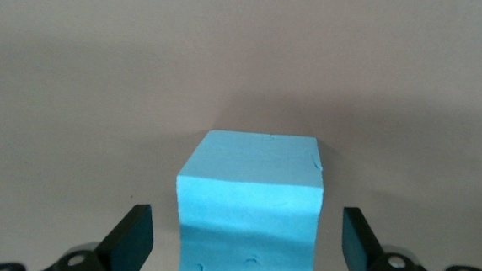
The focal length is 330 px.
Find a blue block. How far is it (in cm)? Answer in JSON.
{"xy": [249, 188], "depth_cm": 13.1}
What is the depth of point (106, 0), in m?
0.177
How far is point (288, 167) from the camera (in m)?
0.148
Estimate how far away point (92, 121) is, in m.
0.194
